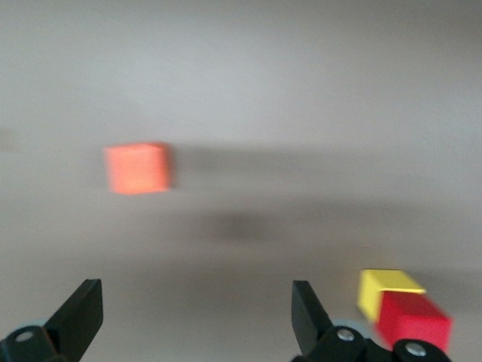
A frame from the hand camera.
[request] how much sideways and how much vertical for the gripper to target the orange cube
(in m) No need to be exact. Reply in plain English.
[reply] Correction is 0.08 m left and 0.04 m up.
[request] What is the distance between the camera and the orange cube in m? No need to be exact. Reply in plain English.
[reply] 0.35 m, roughly.
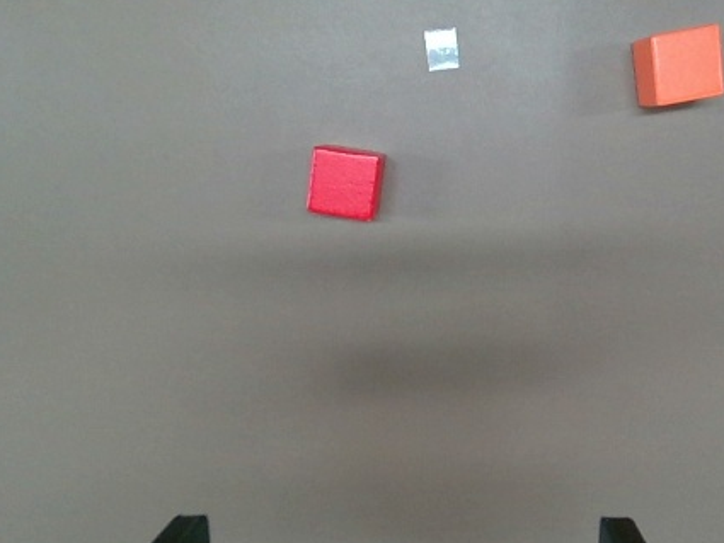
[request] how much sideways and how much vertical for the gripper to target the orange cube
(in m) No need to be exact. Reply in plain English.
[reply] Correction is 0.17 m right and 0.19 m up.
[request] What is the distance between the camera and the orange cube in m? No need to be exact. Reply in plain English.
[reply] 0.46 m, roughly.
